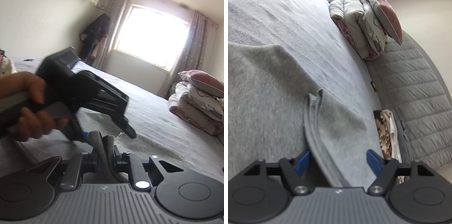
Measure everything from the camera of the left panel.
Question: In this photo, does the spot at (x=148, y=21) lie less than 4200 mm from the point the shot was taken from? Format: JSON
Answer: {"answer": true}

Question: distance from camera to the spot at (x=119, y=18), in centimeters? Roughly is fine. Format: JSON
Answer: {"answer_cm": 232}

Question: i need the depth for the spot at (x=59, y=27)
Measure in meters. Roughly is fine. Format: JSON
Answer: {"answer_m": 1.79}

